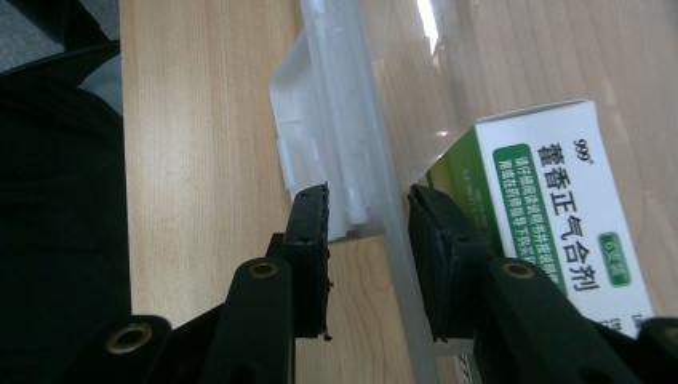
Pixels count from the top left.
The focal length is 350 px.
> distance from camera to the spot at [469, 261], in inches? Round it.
The spot at [469, 261] sits 3 in from the camera.
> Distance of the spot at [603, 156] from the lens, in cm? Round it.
In camera coordinates, the spot at [603, 156] has a depth of 8 cm.
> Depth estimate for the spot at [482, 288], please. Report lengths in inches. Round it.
The z-distance from the camera to the spot at [482, 288] is 3 in.
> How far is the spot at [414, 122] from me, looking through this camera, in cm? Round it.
The spot at [414, 122] appears at a camera distance of 18 cm.
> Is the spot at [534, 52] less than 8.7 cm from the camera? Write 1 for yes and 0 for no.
0
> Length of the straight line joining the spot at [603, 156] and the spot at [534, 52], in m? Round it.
The estimated distance from the spot at [534, 52] to the spot at [603, 156] is 0.13 m.
